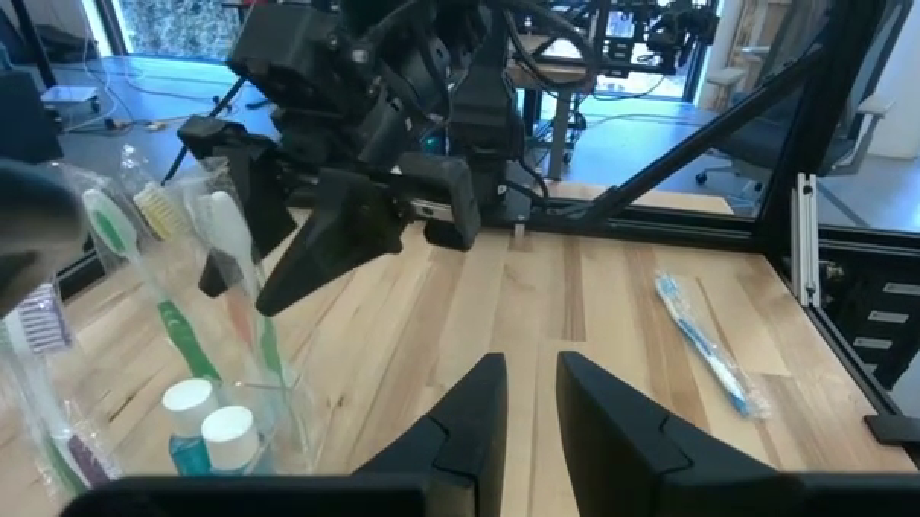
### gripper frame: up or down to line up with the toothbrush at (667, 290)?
down

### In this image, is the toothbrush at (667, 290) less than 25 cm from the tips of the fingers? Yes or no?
no

